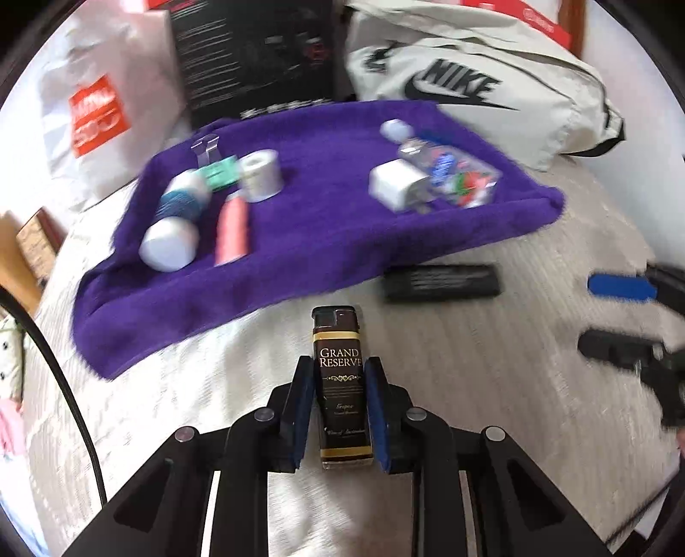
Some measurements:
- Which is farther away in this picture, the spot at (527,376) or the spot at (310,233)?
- the spot at (310,233)
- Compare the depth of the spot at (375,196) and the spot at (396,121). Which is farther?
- the spot at (396,121)
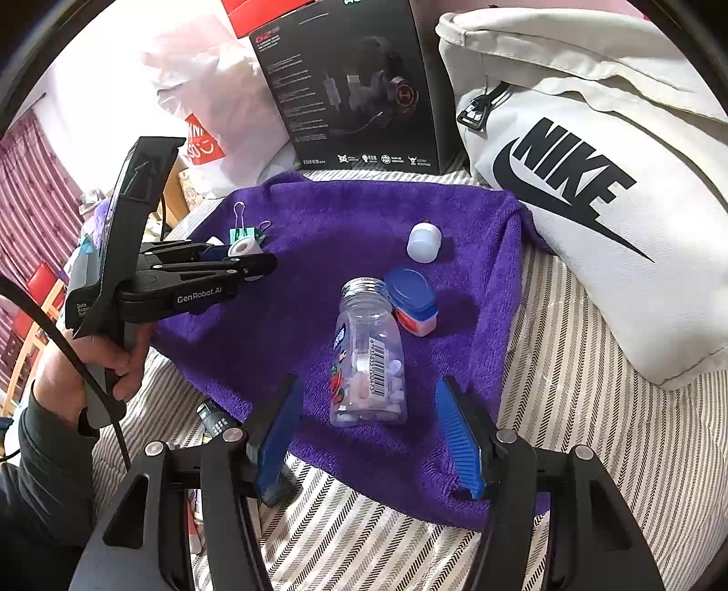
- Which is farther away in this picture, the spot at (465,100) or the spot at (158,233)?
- the spot at (158,233)
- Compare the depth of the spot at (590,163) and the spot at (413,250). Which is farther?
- the spot at (413,250)
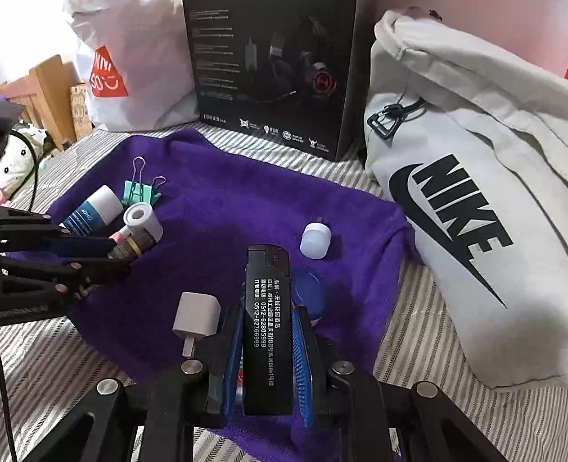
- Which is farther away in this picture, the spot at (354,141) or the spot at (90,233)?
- the spot at (354,141)
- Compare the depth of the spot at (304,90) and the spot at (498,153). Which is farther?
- the spot at (304,90)
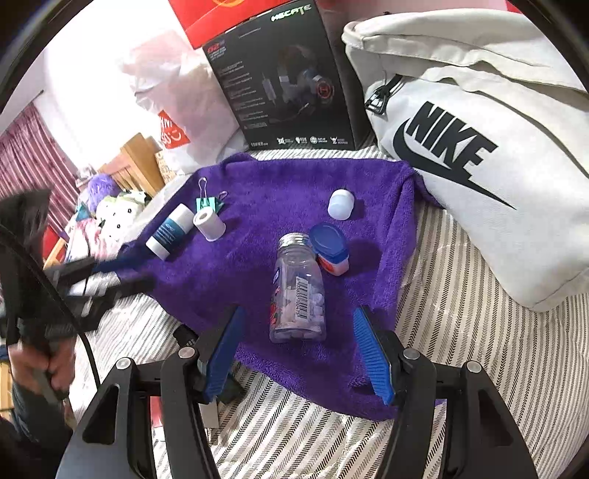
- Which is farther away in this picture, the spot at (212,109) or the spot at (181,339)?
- the spot at (212,109)
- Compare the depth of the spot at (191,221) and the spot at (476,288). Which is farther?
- the spot at (191,221)
